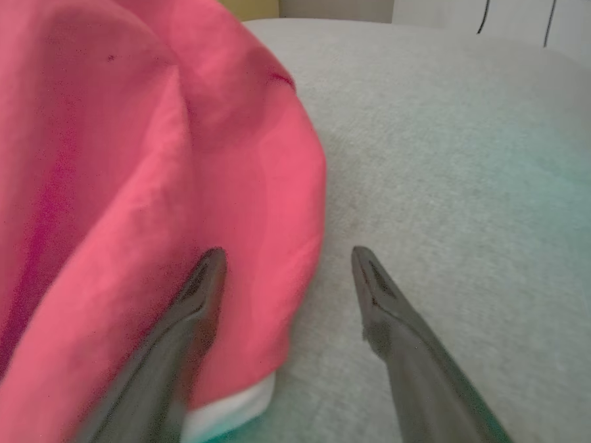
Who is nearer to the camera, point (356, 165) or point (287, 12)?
point (356, 165)
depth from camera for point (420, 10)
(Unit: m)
0.841
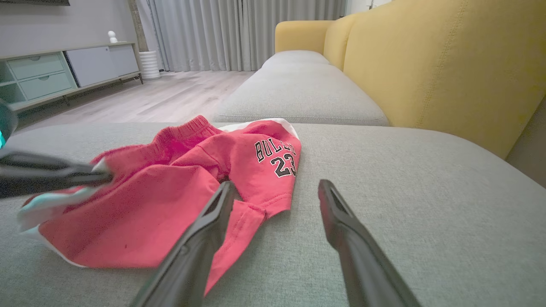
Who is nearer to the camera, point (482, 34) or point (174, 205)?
point (174, 205)
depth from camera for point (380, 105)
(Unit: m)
0.739
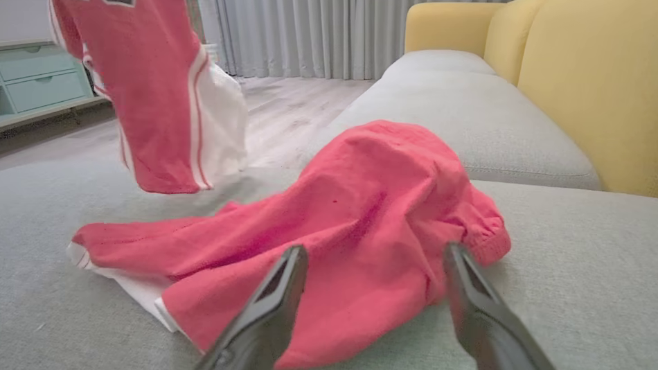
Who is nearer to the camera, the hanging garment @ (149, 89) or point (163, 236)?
point (163, 236)
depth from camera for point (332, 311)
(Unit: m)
0.186
